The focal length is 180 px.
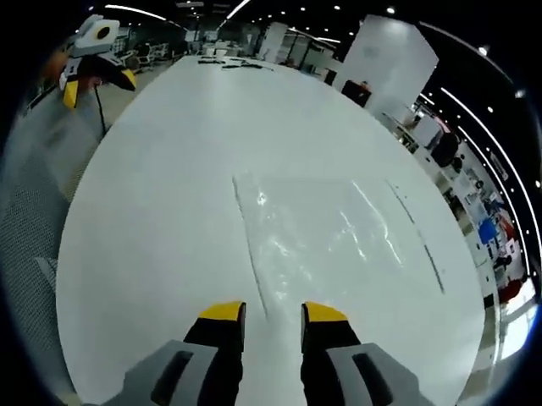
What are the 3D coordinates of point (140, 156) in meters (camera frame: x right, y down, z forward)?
(-0.179, -0.083, 0.184)

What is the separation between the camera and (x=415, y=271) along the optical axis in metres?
0.217

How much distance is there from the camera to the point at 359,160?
0.354m

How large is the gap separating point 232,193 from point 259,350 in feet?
0.524

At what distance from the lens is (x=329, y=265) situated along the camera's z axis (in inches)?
7.05

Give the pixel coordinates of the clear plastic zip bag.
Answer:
(318,240)

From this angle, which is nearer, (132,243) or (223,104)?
(132,243)

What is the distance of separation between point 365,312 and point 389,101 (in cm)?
287.1

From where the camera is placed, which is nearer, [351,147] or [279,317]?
[279,317]

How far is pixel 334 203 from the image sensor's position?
0.779 feet

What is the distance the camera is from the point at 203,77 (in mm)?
448

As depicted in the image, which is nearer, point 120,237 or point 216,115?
point 120,237

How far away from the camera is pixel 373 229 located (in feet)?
0.768

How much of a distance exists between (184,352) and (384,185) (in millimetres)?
412

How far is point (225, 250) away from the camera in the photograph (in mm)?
156

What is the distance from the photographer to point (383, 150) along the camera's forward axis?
1.596ft

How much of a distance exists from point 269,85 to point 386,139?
543 millimetres

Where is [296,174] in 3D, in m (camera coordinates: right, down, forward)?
(0.035, -0.061, 0.248)
